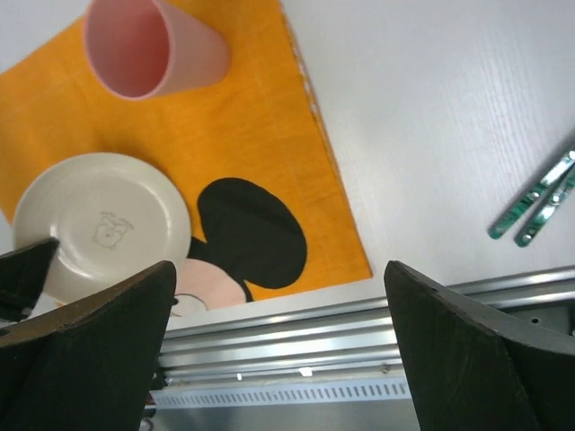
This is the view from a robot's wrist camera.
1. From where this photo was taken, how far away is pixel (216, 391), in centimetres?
58.2 cm
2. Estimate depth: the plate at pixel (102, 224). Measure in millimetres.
493 mm
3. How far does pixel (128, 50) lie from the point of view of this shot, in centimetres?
32.6 cm
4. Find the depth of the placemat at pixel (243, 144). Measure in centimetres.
41.7 cm
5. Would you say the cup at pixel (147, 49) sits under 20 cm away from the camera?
no
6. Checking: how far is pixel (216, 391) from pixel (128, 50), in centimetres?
51.5 cm
